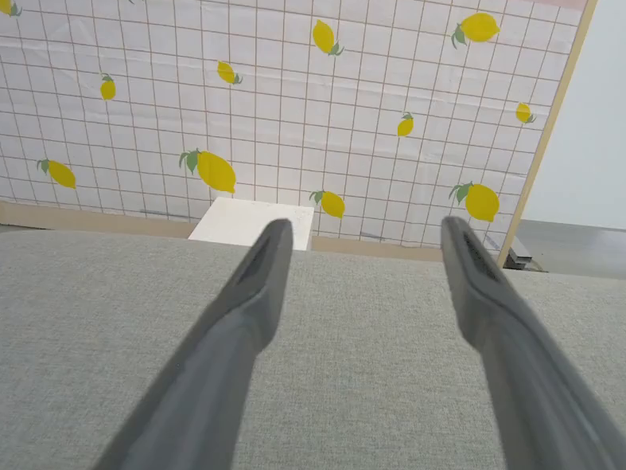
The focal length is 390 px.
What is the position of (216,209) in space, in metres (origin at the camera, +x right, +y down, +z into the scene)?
(-0.205, -0.058, 0.860)

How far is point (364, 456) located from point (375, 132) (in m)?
0.672

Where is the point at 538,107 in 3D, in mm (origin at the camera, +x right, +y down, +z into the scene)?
(453, -257, 727)

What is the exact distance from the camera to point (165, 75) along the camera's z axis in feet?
2.499

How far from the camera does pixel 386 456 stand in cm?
20.8

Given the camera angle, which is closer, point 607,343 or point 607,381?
point 607,381

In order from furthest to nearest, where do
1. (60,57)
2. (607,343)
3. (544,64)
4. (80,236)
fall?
(60,57) > (544,64) > (80,236) > (607,343)

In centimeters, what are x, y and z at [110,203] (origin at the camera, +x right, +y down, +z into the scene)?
(-46.0, -7.4, 93.3)

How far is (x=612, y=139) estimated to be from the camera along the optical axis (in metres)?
0.917

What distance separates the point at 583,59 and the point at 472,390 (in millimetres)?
935

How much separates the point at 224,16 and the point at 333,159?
1.111 ft

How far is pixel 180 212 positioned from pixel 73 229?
0.273m

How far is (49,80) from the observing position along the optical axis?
786 mm

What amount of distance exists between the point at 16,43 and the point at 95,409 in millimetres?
828

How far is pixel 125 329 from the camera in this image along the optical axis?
0.281 m

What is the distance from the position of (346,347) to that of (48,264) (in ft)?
0.844

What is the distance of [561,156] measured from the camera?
0.952 metres

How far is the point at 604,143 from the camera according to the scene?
3.029ft

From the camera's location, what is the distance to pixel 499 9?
64.6 cm

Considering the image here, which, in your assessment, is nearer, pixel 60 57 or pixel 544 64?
pixel 544 64

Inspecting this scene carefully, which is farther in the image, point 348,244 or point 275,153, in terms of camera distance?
point 348,244

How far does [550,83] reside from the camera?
0.701 metres

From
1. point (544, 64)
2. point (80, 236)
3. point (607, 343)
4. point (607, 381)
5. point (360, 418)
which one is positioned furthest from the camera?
point (544, 64)
